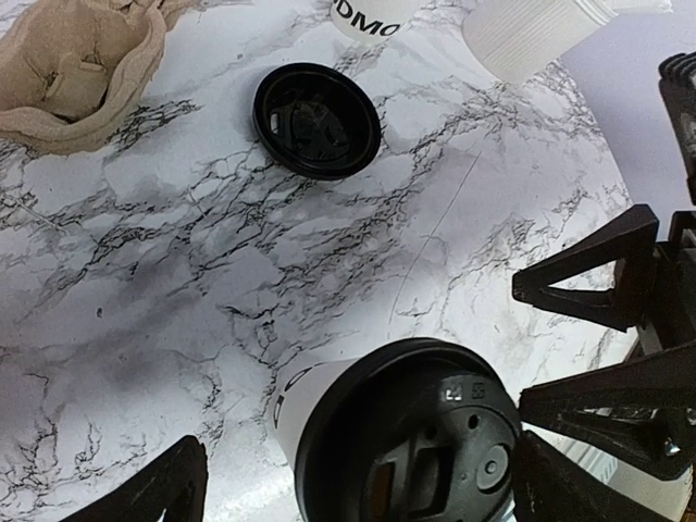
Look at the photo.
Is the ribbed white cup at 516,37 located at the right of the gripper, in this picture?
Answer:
yes
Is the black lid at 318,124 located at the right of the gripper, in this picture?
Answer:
no
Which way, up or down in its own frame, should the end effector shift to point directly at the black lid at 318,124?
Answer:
The gripper should go up.
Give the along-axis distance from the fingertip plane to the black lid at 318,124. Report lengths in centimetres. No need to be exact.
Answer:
20 centimetres along the approach axis.
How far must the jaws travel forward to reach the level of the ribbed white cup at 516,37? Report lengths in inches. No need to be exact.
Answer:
Close to 12 inches.
